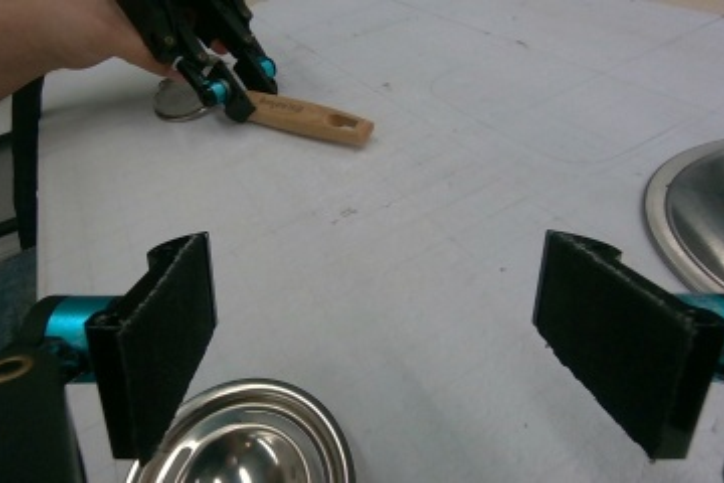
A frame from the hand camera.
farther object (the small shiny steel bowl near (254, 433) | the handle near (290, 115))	The handle
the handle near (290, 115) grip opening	2.1 centimeters
